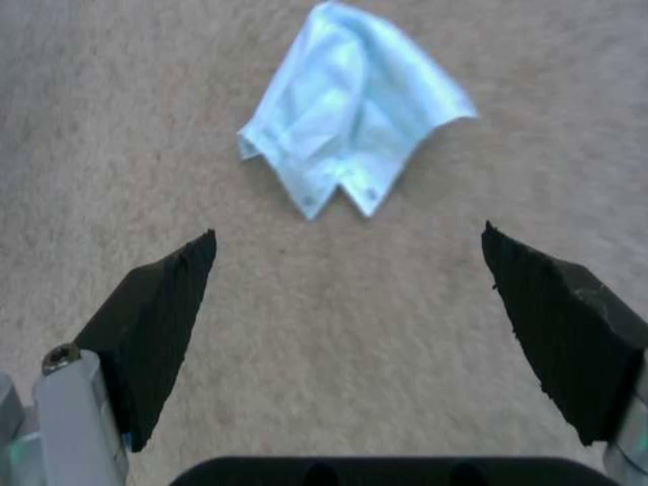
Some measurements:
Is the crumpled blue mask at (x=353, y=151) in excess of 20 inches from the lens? Nope
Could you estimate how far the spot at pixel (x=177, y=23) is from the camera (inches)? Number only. 9.9
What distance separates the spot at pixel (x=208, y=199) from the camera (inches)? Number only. 9.6
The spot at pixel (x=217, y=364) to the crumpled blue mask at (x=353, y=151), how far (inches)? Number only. 5.9
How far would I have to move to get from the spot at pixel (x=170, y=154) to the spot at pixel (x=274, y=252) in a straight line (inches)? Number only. 3.9
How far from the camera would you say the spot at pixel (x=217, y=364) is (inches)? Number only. 9.4
